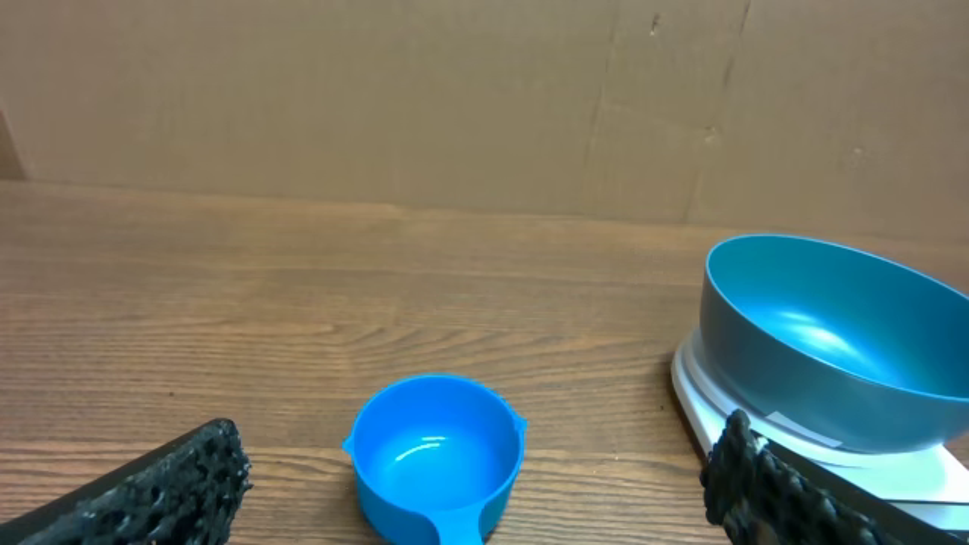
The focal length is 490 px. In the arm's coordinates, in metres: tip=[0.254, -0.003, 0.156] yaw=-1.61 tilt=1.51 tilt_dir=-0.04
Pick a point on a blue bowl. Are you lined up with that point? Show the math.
Blue bowl: pixel (836, 330)
Where the gripper would land, going straight down: below the image
Gap right in the image ≈ 0.269 m
Gap up in the image ≈ 0.225 m
Image right, in the arm's axes = (cos(yaw), sin(yaw)) = (cos(-1.61), sin(-1.61)) = (-0.039, -0.999)
Image up, in the arm's axes = (-sin(yaw), cos(yaw)) = (0.999, -0.039)
Move = gap right × image right + gap up × image up = 0.269 × (-0.039, -0.999) + 0.225 × (0.999, -0.039) = (0.214, -0.278) m
Target = tip + move = (0.254, -0.003) + (0.214, -0.278) = (0.468, -0.281) m
Distance to move = √(0.214² + (-0.278)²) = 0.351 m
Lined up (within 0.02 m)? 0.351 ≥ 0.02, so no
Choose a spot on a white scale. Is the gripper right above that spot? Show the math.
White scale: pixel (916, 479)
Where the gripper would land, going straight down: below the image
Gap right in the image ≈ 0.265 m
Gap up in the image ≈ 0.120 m
Image right, in the arm's axes = (cos(yaw), sin(yaw)) = (cos(-1.61), sin(-1.61)) = (-0.039, -0.999)
Image up, in the arm's axes = (-sin(yaw), cos(yaw)) = (0.999, -0.039)
Move = gap right × image right + gap up × image up = 0.265 × (-0.039, -0.999) + 0.120 × (0.999, -0.039) = (0.110, -0.269) m
Target = tip + move = (0.254, -0.003) + (0.110, -0.269) = (0.364, -0.272) m
Distance to move = √(0.110² + (-0.269)²) = 0.291 m
Lined up (within 0.02 m)? 0.291 ≥ 0.02, so no
